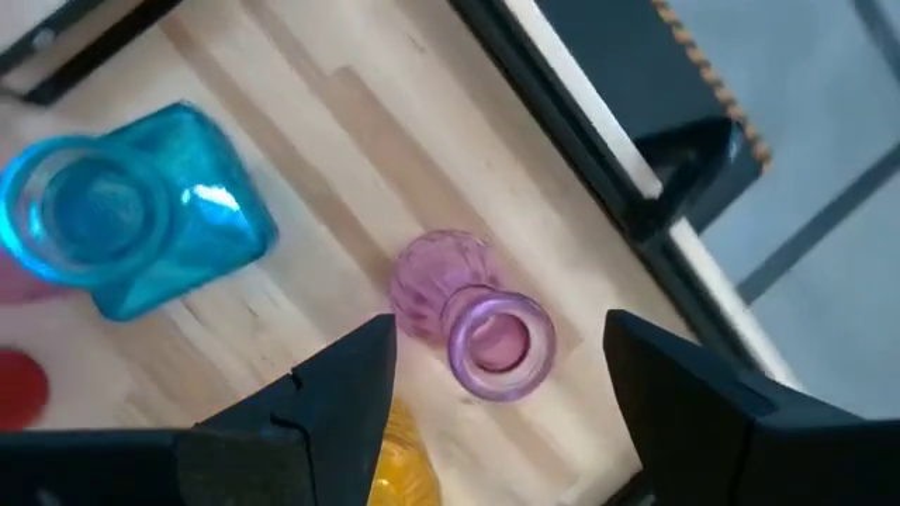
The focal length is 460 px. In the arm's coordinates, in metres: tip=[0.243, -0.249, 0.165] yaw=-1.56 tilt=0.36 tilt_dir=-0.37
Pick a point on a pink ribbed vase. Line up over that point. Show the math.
Pink ribbed vase: pixel (460, 322)
Spot straight below the gripper: (478, 308)
Offset right in the image ~ -0.006 m
Offset up in the image ~ -0.005 m
Image right, in the arm's axes = (cos(yaw), sin(yaw)) = (cos(-1.56), sin(-1.56)) = (0.011, -1.000)
Image up, in the arm's axes = (-sin(yaw), cos(yaw)) = (1.000, 0.011)
Move = offset right * image right + offset up * image up = -0.006 * (0.011, -1.000) + (-0.005) * (1.000, 0.011) = (-0.005, 0.006) m
New position = tip + move = (0.243, -0.249) + (-0.005, 0.006) = (0.238, -0.243) m
Length of the move = sqrt((-0.005)**2 + 0.006**2) = 0.008 m
Lined up before moving (within 0.02 m)? 0.008 < 0.02, so yes
